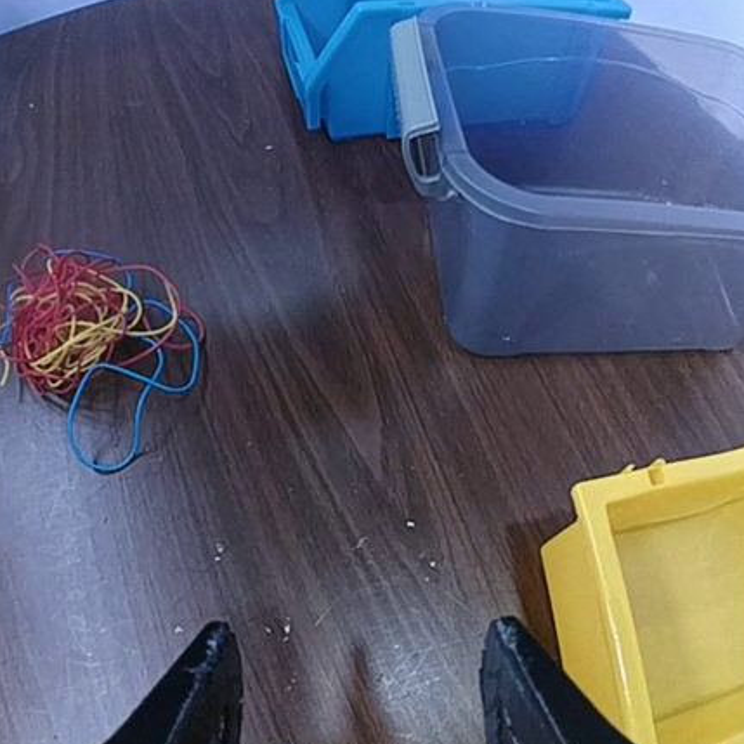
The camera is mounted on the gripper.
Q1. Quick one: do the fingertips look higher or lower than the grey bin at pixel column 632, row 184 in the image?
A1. In the image, the fingertips appear lower than the grey bin at pixel column 632, row 184.

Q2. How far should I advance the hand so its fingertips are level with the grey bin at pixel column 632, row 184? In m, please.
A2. Around 0.332 m to go.

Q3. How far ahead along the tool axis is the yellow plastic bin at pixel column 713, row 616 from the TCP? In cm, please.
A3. The yellow plastic bin at pixel column 713, row 616: 9.7 cm.

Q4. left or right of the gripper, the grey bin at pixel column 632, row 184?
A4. Right, that's it.

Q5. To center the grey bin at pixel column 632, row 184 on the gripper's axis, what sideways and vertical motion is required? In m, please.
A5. Shift 0.198 m right and 0.033 m up.

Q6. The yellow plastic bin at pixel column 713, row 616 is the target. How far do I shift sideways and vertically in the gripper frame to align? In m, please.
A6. Shift 0.179 m right and 0.136 m down.

